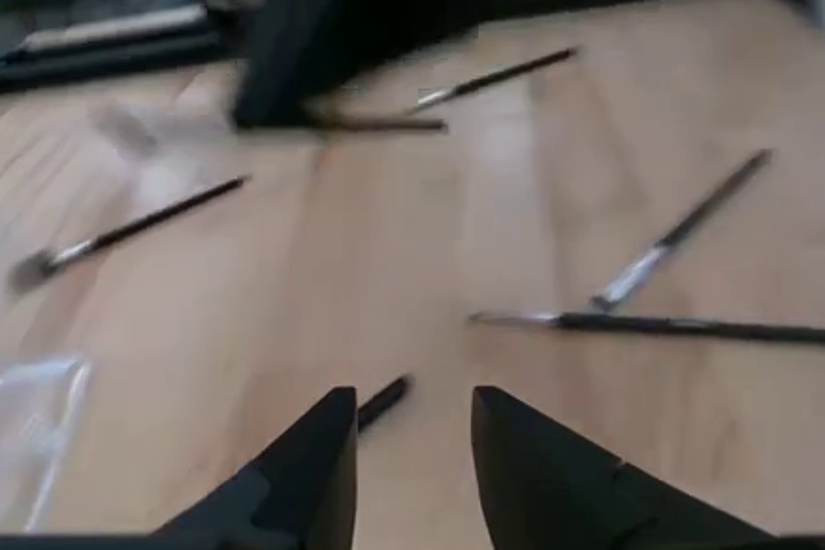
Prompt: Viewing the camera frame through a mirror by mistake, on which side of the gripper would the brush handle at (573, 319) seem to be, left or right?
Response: Left.

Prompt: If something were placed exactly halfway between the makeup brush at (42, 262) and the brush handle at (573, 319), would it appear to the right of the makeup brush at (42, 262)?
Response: Yes.

